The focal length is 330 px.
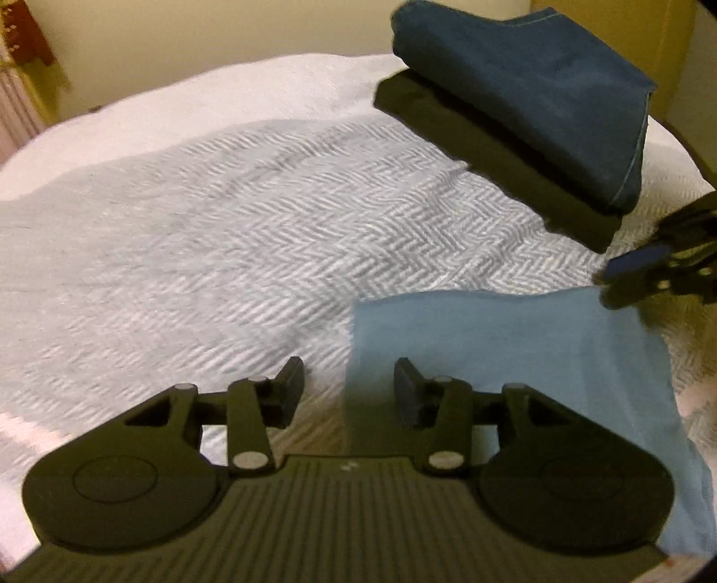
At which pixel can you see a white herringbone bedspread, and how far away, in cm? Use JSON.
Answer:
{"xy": [233, 251], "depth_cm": 22.9}

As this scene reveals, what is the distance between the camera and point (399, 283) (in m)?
0.213

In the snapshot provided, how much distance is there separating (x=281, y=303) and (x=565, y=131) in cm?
24.8

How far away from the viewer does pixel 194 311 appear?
207 mm

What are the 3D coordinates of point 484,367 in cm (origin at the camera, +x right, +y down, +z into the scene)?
(6.9, 4.4, 16.3)

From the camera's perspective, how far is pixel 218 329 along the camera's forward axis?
199 millimetres

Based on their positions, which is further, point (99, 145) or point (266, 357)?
point (99, 145)

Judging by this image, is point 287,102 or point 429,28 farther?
point 287,102

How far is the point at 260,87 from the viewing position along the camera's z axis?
1.122 feet

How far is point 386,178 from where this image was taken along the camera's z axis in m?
0.259

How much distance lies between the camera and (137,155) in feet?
0.984

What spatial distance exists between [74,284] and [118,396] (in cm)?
13.2

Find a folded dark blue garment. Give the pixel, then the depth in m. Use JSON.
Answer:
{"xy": [529, 94], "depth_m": 0.212}

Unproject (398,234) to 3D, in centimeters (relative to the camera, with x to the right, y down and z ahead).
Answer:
(3.1, -3.6, 23.1)

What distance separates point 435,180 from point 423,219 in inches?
1.74

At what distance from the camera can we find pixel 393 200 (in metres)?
0.247

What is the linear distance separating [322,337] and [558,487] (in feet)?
0.525

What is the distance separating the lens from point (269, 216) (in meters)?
0.243

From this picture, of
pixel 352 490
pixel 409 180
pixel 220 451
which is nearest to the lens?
pixel 352 490
